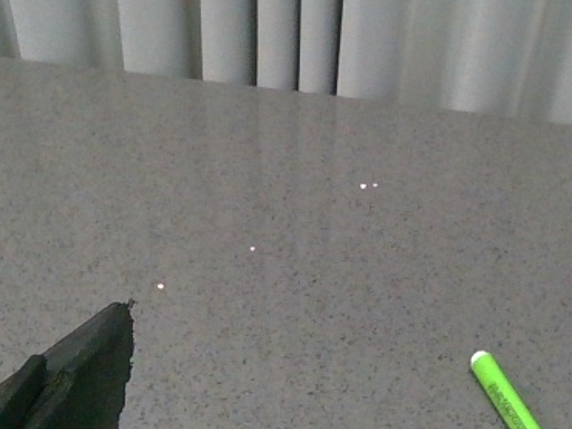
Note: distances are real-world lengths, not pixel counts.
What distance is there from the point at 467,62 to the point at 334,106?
0.156 m

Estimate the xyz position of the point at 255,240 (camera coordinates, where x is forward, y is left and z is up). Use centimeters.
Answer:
(49.2, 2.3, -2.0)

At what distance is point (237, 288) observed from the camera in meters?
0.444

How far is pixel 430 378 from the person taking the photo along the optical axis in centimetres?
37.4

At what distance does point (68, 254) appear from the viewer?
477mm

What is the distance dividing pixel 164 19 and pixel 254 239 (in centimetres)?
36.9

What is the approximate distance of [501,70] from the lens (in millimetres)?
675

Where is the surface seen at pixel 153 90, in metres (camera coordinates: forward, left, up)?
(0.743, 0.157, 0.148)

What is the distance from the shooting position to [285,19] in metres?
0.691

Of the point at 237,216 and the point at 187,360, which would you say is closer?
the point at 187,360

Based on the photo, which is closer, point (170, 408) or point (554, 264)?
point (170, 408)

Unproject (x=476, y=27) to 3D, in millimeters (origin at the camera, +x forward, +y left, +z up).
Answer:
(643, -205, 201)

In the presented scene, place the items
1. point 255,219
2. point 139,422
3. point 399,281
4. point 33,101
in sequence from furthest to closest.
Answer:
point 33,101 > point 255,219 > point 399,281 > point 139,422

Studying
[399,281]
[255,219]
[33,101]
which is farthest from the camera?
[33,101]

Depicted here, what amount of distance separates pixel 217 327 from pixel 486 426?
0.583ft

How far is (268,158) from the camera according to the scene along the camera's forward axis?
60.3 centimetres

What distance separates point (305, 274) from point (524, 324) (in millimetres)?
158

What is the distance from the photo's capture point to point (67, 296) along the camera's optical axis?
1.436 ft

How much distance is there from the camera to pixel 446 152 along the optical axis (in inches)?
24.26

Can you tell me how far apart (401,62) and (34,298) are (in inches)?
18.53

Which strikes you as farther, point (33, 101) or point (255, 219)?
point (33, 101)

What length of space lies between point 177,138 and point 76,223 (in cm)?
16.3

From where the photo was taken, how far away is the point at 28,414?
0.075m
